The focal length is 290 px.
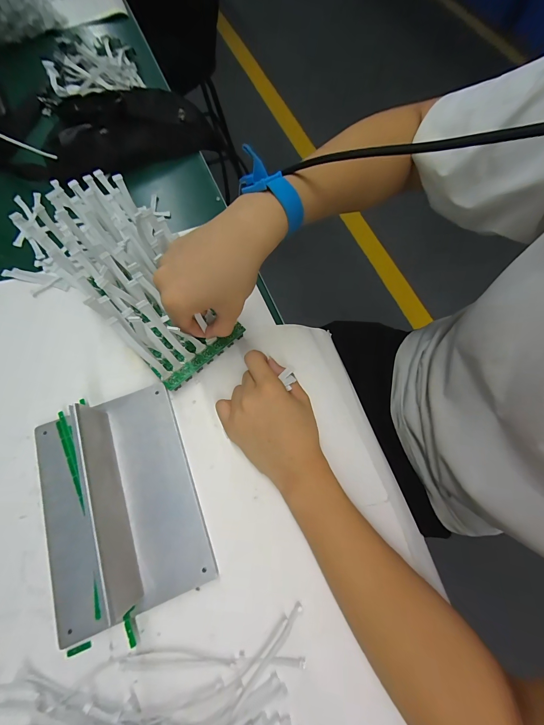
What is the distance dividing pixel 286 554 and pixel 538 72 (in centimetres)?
45.4

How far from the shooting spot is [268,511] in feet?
0.97

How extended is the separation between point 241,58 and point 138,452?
98.98 inches

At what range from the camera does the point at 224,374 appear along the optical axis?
1.128ft

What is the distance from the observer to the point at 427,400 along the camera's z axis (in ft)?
1.31

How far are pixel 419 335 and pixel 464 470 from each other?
0.26 metres

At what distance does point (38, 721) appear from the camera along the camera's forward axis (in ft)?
0.77

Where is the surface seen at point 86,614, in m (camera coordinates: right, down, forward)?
(-0.160, 0.218, 0.250)

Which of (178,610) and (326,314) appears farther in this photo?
(326,314)

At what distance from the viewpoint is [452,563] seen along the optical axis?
561mm

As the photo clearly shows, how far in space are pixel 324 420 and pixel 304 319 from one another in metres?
0.74

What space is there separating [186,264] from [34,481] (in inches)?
10.81

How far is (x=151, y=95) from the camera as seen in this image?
0.48 m

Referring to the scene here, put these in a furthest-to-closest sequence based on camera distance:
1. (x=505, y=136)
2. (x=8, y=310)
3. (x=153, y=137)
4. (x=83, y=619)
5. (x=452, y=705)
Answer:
(x=153, y=137), (x=8, y=310), (x=83, y=619), (x=452, y=705), (x=505, y=136)

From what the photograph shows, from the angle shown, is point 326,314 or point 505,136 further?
point 326,314

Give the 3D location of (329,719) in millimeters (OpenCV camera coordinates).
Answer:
(48, 301, 243)

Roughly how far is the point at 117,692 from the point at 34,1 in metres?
1.02

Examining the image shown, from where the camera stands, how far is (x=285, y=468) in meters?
0.27

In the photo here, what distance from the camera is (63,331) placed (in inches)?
14.27

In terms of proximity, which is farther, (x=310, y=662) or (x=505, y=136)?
(x=310, y=662)

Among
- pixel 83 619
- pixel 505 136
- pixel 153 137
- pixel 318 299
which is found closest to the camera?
pixel 505 136

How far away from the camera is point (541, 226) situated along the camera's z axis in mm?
252

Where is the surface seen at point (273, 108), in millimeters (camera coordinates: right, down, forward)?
(10, -1571, 1785)
